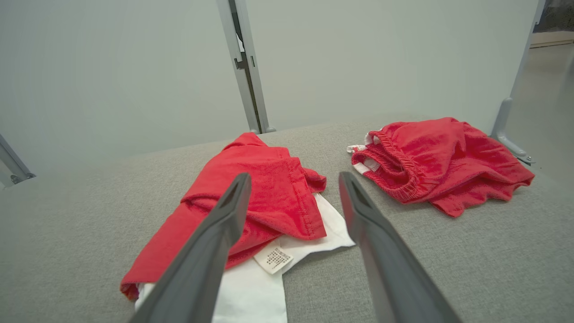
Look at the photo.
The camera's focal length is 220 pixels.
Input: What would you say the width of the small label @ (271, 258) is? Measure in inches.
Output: 1.0 inches
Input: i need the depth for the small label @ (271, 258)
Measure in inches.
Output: 8.3 inches
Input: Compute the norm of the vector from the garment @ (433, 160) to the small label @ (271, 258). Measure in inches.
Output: 8.4 inches
